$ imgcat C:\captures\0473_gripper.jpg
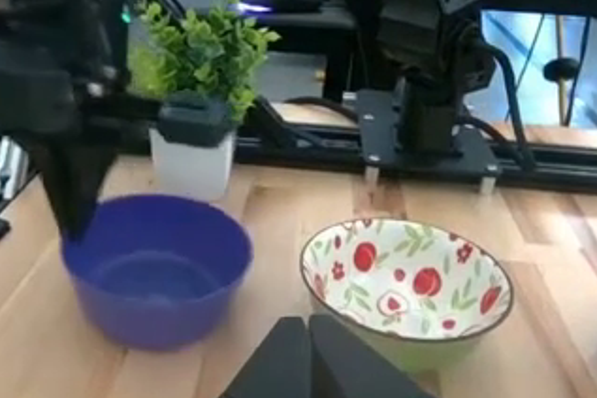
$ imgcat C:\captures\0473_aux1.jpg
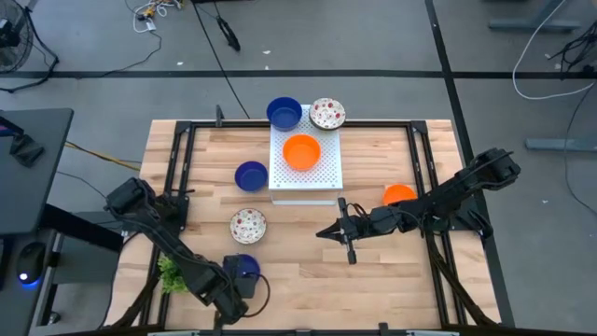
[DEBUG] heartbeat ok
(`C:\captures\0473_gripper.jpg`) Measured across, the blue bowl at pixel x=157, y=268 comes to 12 centimeters.
